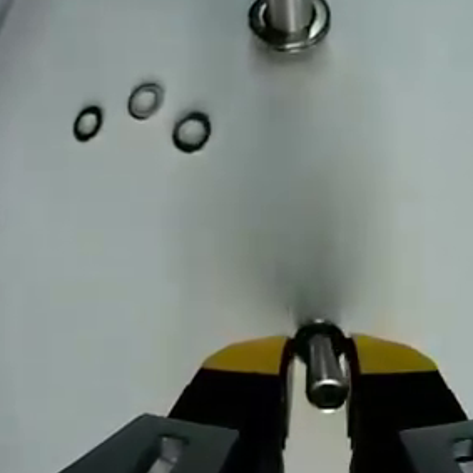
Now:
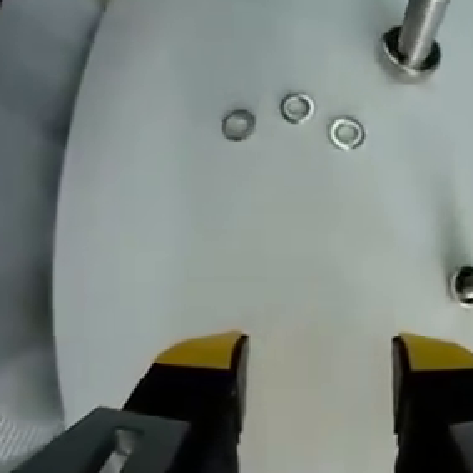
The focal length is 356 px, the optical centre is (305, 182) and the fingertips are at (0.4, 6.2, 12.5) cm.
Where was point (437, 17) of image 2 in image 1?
out of view
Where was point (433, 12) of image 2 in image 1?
out of view
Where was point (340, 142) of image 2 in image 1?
[184, 142]
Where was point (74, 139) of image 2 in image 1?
out of view
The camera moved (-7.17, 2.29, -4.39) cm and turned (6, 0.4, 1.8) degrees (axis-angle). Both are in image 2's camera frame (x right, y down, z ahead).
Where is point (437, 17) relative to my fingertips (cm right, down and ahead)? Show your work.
Same point in image 1: out of view, so can't triangulate
Estimated depth ≈ 15.9 cm
Right of the camera ≈ 6.7 cm
Down from the camera ≈ -8.5 cm
Offset = (right, down, depth) - fingertips = (6.7, -8.5, 15.9) - (0.4, 6.2, 12.5) = (6.3, -14.7, 3.4) cm
Is that point where the fingertips would close? no
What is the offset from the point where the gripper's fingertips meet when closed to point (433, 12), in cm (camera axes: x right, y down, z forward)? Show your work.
Same point in image 1: out of view, so can't triangulate
Estimated depth ≈ 15.5 cm
Right of the camera ≈ 6.4 cm
Down from the camera ≈ -8.5 cm
Offset = (right, down, depth) - fingertips = (6.4, -8.5, 15.5) - (0.4, 6.2, 12.5) = (6.0, -14.7, 3.0) cm
Is that point where the fingertips would close? no
